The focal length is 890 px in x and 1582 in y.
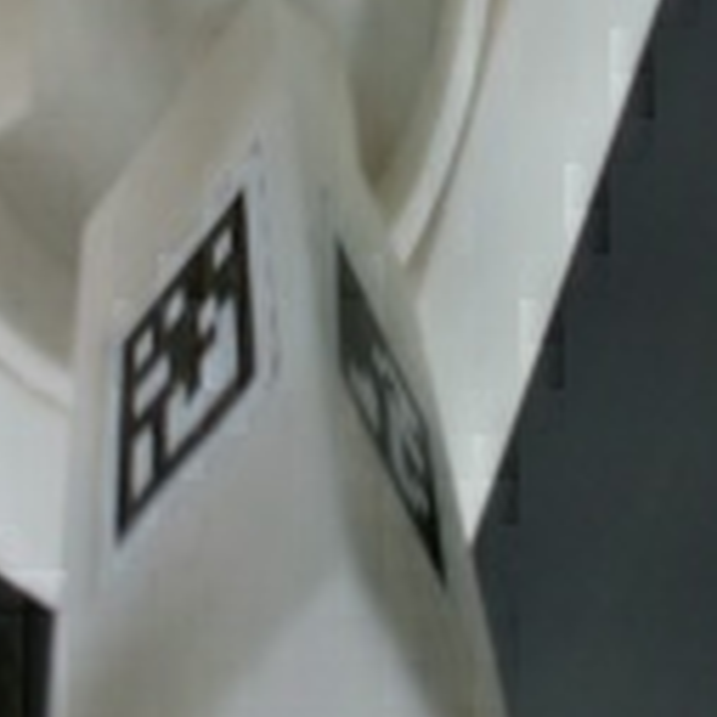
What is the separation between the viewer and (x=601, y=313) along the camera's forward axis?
176 millimetres

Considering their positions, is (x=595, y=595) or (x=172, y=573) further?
(x=595, y=595)

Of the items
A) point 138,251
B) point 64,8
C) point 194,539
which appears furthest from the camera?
point 64,8

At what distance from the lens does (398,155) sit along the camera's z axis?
14.4 centimetres

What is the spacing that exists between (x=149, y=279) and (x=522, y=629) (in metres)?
0.106

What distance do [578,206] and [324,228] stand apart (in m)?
0.051

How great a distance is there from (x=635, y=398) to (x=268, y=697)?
11.9 centimetres

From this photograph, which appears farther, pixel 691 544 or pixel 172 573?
pixel 691 544

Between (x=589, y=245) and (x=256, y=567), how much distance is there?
0.107m

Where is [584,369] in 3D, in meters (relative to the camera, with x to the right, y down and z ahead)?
(0.045, 0.001, 0.179)

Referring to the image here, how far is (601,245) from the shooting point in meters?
0.172

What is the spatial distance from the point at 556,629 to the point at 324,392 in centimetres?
12.0

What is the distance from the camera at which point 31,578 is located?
0.498 ft

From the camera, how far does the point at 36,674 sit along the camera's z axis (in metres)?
0.192

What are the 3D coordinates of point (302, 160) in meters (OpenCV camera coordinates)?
(-0.007, -0.013, 0.107)

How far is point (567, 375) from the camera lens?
17.9 cm

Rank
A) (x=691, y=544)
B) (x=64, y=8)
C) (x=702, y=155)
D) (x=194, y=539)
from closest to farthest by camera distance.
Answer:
(x=194, y=539), (x=64, y=8), (x=702, y=155), (x=691, y=544)

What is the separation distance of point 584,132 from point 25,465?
0.310 feet

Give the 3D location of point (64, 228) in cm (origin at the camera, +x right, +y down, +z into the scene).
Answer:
(-5.2, -1.3, 15.6)

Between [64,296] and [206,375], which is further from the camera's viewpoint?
[64,296]

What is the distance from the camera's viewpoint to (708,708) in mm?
200

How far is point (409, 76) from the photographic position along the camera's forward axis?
147 millimetres

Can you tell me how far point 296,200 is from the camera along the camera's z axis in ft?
0.331
